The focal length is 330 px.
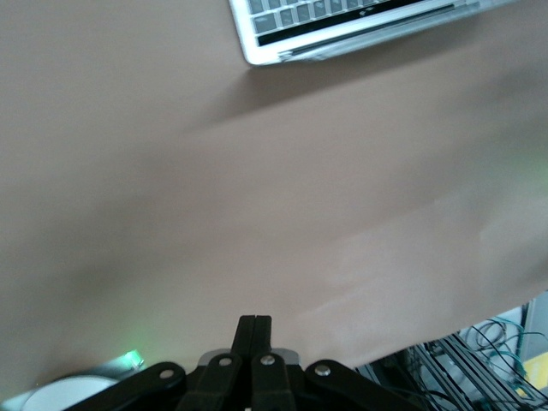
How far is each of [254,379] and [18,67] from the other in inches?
14.44

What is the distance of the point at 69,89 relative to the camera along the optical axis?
1.080ft

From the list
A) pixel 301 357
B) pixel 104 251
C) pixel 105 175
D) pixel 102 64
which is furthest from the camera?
pixel 301 357

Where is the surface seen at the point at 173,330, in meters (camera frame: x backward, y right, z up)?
(-0.489, -0.153, -0.179)

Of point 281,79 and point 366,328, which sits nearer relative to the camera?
point 281,79

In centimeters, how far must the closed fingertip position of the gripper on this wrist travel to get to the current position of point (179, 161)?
27.2

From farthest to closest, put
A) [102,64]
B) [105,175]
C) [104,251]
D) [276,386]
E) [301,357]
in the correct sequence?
[301,357] > [104,251] > [105,175] > [102,64] > [276,386]

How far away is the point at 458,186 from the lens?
1.680ft

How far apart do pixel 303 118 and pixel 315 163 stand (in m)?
0.062

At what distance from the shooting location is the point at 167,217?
41.3 cm

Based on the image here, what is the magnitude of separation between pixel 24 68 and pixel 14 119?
5.1cm

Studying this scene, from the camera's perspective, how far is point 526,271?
0.651 m

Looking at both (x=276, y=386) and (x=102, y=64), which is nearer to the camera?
(x=276, y=386)

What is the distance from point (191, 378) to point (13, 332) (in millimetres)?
447

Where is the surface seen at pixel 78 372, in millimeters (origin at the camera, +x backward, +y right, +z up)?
(-477, -288, -236)

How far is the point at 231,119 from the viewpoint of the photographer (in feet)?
1.254

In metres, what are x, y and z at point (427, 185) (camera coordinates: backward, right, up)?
(-0.496, 0.227, 0.036)

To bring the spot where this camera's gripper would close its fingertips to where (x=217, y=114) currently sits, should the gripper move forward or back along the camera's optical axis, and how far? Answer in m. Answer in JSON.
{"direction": "forward", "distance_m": 0.212}

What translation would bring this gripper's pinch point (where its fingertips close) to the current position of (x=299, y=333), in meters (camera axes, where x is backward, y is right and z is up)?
(-0.395, 0.049, -0.148)

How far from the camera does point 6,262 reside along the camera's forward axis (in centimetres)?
38.5

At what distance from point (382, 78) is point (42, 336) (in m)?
0.554

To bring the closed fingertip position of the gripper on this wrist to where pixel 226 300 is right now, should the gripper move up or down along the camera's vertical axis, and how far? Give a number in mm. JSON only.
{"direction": "down", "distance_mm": 74}

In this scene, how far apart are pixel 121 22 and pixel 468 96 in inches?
17.08

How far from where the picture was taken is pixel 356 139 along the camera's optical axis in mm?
434

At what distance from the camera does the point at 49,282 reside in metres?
0.408

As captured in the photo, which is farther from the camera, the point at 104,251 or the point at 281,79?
the point at 104,251

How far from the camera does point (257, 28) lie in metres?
0.344
